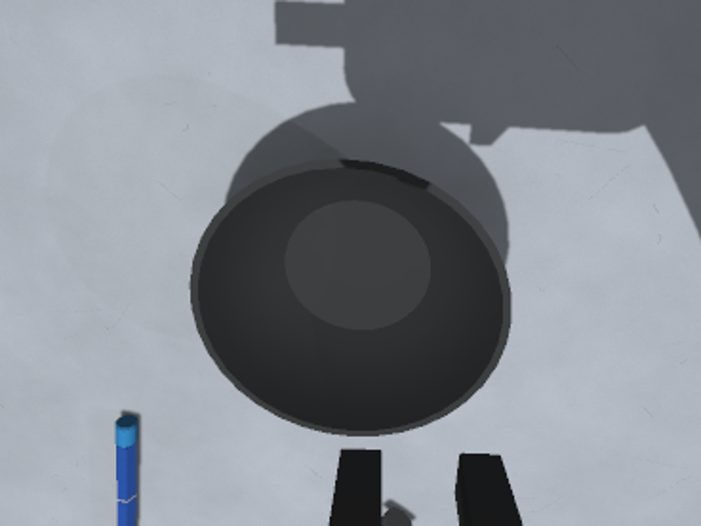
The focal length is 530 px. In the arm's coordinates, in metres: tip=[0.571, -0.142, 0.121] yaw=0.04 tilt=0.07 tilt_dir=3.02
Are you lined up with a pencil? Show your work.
Pencil: at (126, 490)
Where the gripper would land: (419, 220)
Error right in the picture ≈ -0.144 m
Error up in the picture ≈ -0.164 m
Picture right, in the arm's axes = (cos(yaw), sin(yaw)) = (cos(0.04), sin(0.04)) = (0.999, 0.040)
Picture up, in the arm's axes = (-sin(yaw), cos(yaw)) = (-0.040, 0.999)
Move = error right × picture right + error up × picture up = -0.144 × (0.999, 0.040) + (-0.164) × (-0.040, 0.999) = (-0.137, -0.170) m
Goal = tip + move = (0.571, -0.142) + (-0.137, -0.170) = (0.434, -0.312) m
Length of the move = √((-0.137)² + (-0.170)²) = 0.218 m
Lined up (within 0.02 m)? 0.218 ≥ 0.02, so no
